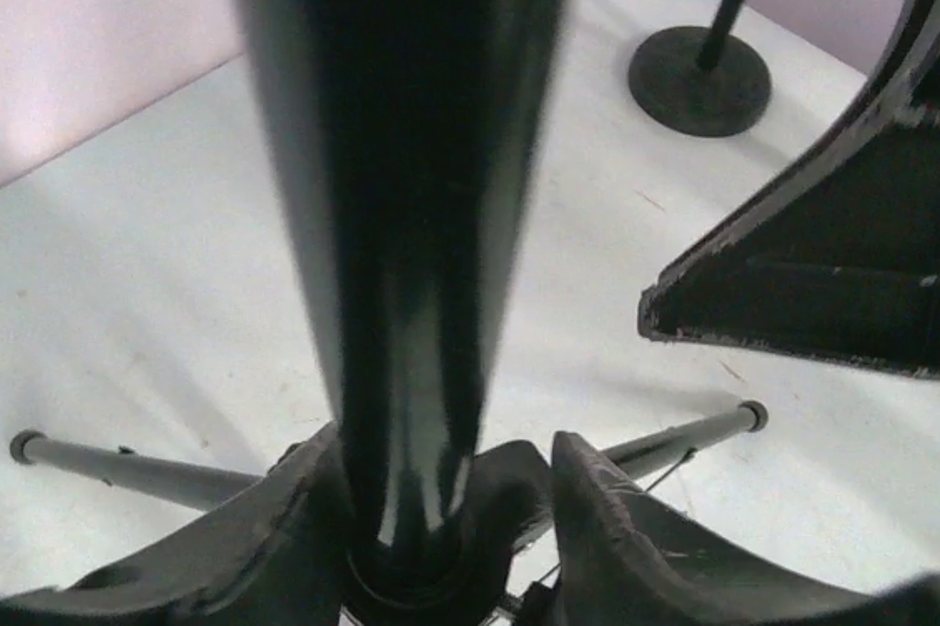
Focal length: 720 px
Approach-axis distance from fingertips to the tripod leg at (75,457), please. 12.7 cm
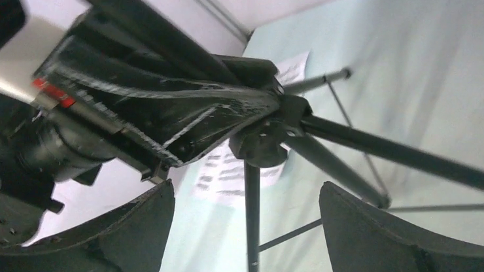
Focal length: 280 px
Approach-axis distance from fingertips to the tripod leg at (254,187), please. 4.1 cm
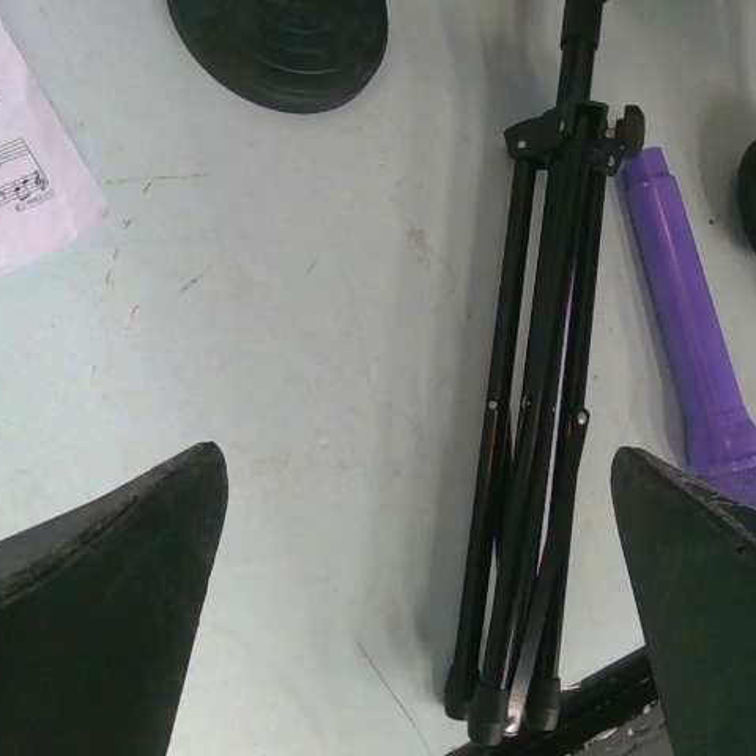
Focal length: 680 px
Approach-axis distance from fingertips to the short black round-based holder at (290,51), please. 25.1 cm
